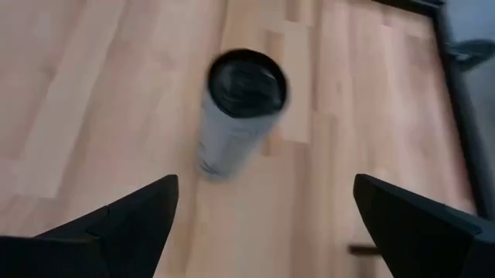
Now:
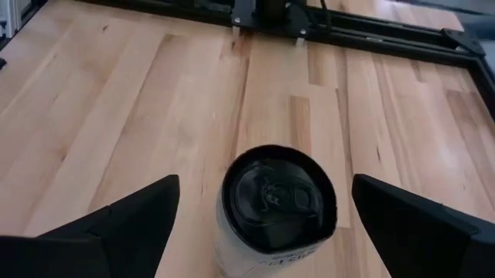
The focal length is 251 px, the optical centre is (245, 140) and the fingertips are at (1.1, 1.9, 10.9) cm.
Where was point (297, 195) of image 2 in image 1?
[261, 84]
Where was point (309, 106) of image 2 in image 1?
[283, 41]
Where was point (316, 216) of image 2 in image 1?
[274, 99]
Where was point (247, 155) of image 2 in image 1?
[226, 56]
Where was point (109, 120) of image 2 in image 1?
[93, 42]
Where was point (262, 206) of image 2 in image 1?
[236, 91]
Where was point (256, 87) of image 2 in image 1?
[235, 19]
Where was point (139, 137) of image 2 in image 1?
[125, 59]
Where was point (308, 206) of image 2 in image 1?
[269, 92]
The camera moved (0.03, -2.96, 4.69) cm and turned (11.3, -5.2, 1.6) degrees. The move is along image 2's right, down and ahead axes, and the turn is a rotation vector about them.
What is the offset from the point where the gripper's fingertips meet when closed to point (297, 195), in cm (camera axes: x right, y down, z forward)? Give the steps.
Match in image 1: (261, 84)
Lens distortion: small
Corrected for the turn = (261, 84) rotated by (-11.3, 5.2, -1.6) degrees = (283, 133)
Disparity in y = 133 - 195 = -62 px
Pixels from centre = 133 - 140 = -7 px
Depth = (focal length * move down - pixels from centre * move ahead) / disparity = (251 * (-2.96) - (-7) * 4.69) / (-62) = (-742.96 - (-32.83)) / (-62) = -710.13 / (-62) = 11.5 cm
Right of the camera = (x - centre x) * depth / focal length = (297 - 245) * 11.5 / 251 = 2.4 cm
Down from the camera = (y - centre y) * depth / focal length = (195 - 140) * 11.5 / 251 = 2.5 cm
Offset = (right, down, depth) - fingertips = (2.4, 2.5, 11.5) - (1.1, 1.9, 10.9) = (1.3, 0.6, 0.6) cm
Would the fingertips close on that exact spot? yes
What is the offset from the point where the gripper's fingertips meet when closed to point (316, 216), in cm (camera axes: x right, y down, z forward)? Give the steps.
Match in image 1: (274, 99)
Lens distortion: small
Corrected for the turn = (274, 99) rotated by (-11.3, 5.2, -1.6) degrees = (296, 148)
Disparity in y = 148 - 216 = -68 px
Pixels from centre = 148 - 140 = 8 px
Depth = (focal length * move down - pixels from centre * move ahead) / disparity = (251 * (-2.96) - 8 * 4.69) / (-68) = (-742.96 - 37.52) / (-68) = -780.48 / (-68) = 11.5 cm
Right of the camera = (x - centre x) * depth / focal length = (316 - 245) * 11.5 / 251 = 3.3 cm
Down from the camera = (y - centre y) * depth / focal length = (216 - 140) * 11.5 / 251 = 3.5 cm
Offset = (right, down, depth) - fingertips = (3.3, 3.5, 11.5) - (1.1, 1.9, 10.9) = (2.2, 1.6, 0.6) cm
Would the fingertips close on that exact spot? maybe
